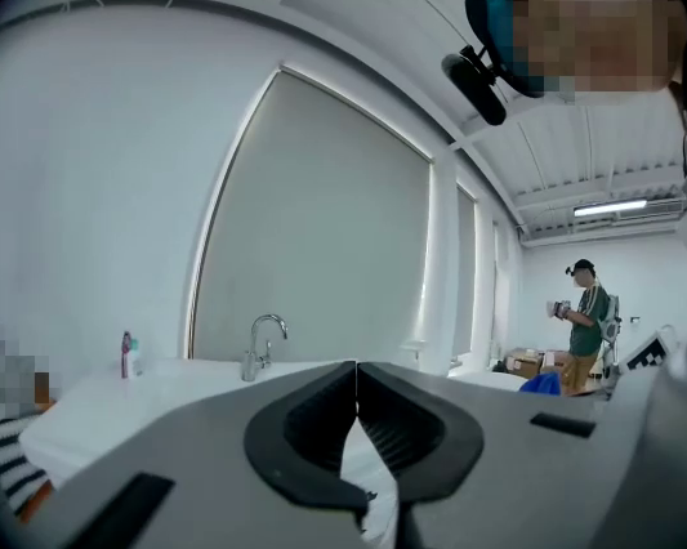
Measured from the camera, point (x=451, y=373) is 200 centimeters away.
The estimated depth of point (x=387, y=112) from the camera is 126 centimeters.
Point (x=364, y=107) appears at a camera distance of 124 centimeters.
